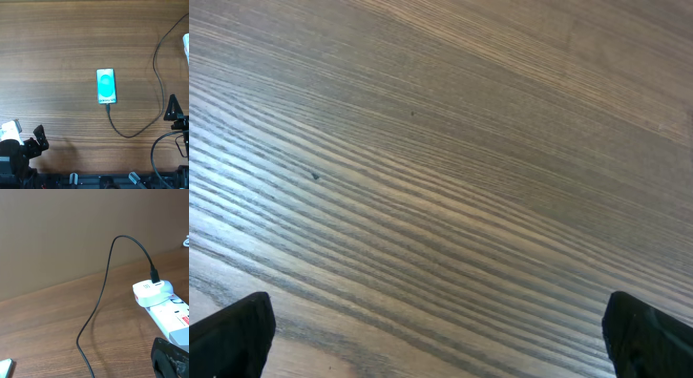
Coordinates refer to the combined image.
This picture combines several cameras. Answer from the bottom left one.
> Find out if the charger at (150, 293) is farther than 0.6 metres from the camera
No
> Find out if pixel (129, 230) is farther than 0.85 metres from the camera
No
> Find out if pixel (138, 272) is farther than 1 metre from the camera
No
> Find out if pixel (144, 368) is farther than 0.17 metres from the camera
Yes
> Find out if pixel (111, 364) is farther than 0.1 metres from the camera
Yes
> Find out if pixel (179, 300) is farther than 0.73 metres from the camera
No
